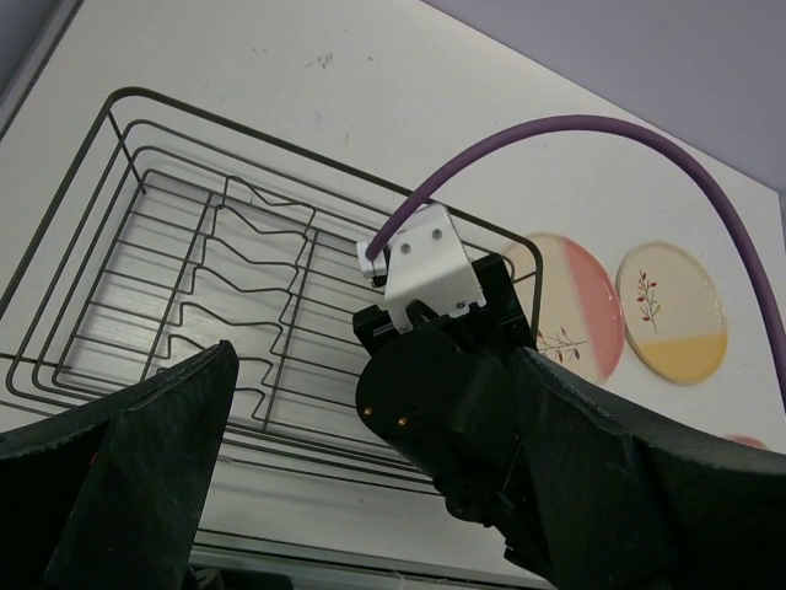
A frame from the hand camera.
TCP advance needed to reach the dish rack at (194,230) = 27 cm.
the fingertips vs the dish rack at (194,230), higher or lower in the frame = Lower.
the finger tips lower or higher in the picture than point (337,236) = Lower.
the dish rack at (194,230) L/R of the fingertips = Left.
